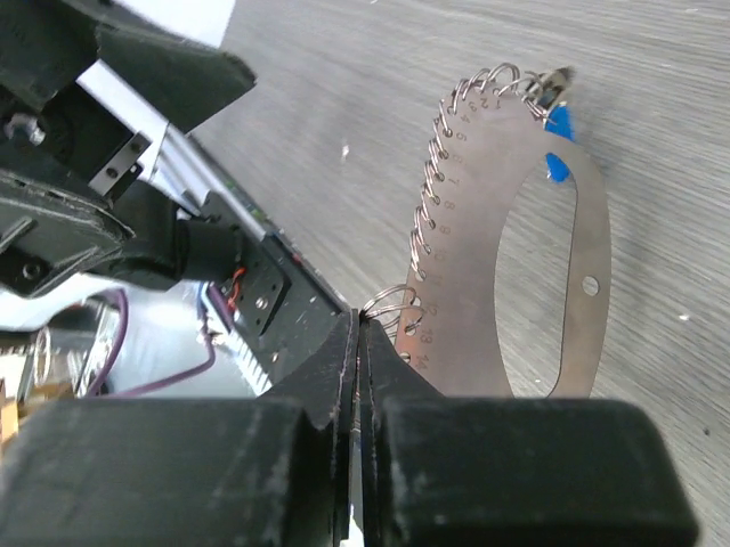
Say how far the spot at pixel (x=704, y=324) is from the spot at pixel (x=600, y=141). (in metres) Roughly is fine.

Roughly 0.10 metres.

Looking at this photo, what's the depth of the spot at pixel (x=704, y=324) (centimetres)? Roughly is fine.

Roughly 20 centimetres.

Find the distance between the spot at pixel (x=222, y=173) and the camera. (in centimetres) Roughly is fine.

Roughly 53 centimetres.

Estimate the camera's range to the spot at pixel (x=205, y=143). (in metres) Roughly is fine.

Roughly 0.57 metres.

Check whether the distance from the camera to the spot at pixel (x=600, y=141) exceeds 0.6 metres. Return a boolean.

False

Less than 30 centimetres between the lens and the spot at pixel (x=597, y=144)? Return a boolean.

True

